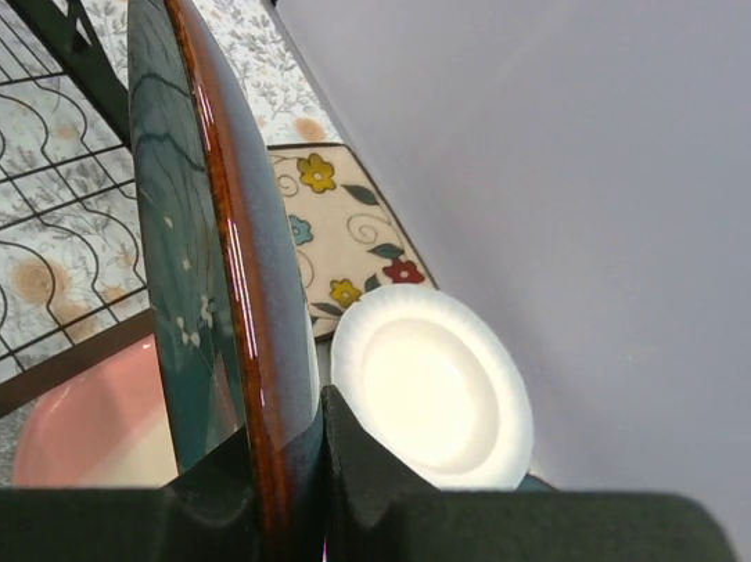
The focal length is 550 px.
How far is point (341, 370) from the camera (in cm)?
43.8
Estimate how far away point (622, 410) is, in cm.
48.0
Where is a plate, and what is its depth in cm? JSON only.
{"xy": [426, 375], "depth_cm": 50.6}
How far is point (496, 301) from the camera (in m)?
0.562
